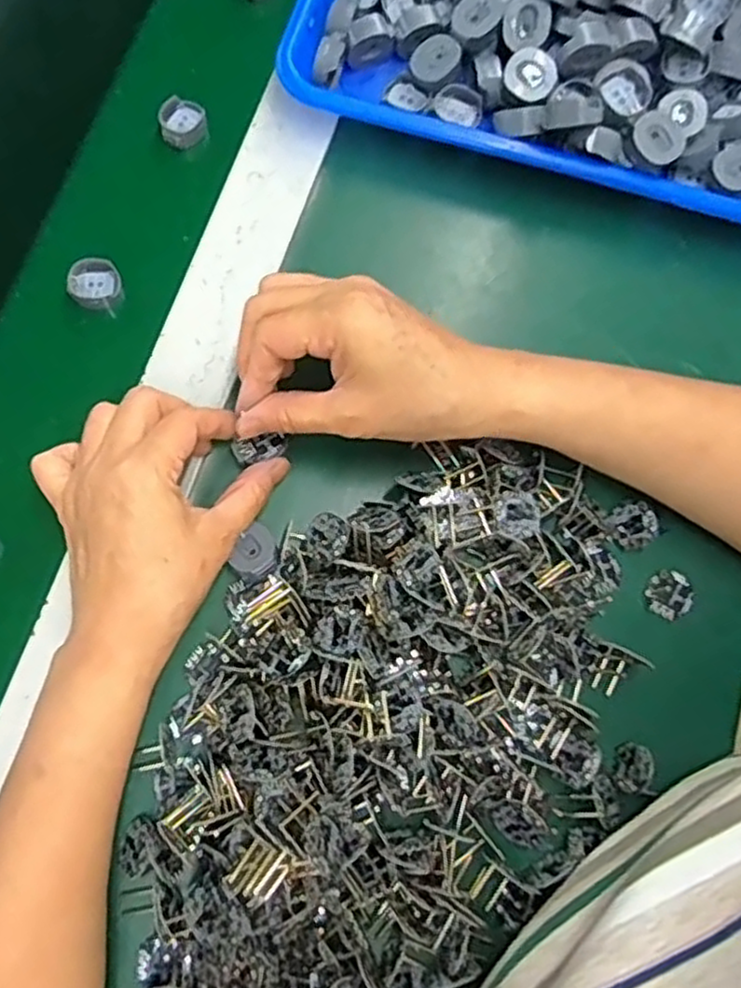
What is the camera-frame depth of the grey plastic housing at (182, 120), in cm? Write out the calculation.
Edges: (178, 96), (178, 150)
Actual span parallel to the image plane ≈ 3.3 cm
Span in the image = 150 - 96 = 54 px
Focal length ≈ 740 px
Distance from the camera = focal length * actual span / span in the image = 740 * 3.3 / 54 = 45.2 cm
